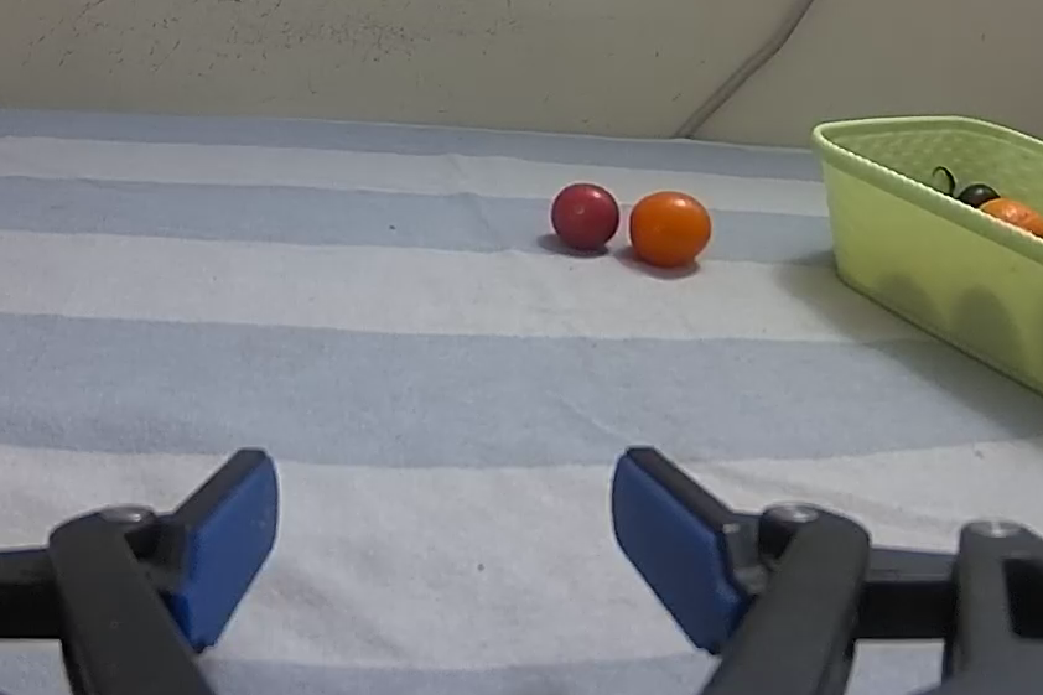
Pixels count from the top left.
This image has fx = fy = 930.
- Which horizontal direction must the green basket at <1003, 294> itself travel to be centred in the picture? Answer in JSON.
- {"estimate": "left"}
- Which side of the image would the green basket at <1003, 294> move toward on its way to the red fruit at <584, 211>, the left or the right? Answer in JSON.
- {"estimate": "left"}
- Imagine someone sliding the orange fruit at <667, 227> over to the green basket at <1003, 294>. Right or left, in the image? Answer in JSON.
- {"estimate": "right"}
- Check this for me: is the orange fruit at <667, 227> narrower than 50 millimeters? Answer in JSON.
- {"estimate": true}
